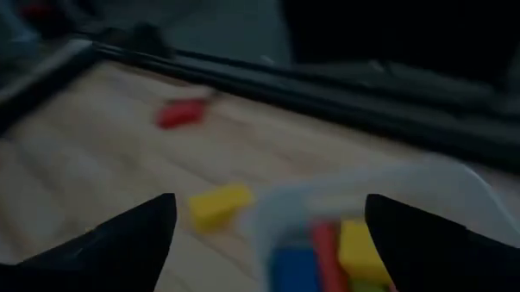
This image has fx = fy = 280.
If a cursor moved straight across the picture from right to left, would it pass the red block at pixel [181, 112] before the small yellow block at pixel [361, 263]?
No

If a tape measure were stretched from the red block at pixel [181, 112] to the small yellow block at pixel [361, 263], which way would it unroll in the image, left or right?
Right

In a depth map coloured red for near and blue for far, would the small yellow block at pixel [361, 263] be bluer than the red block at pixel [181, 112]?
No

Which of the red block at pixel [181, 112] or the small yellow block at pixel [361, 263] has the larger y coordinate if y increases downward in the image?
The small yellow block

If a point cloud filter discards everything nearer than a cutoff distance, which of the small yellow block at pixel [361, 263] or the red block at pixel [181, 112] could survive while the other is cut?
The red block

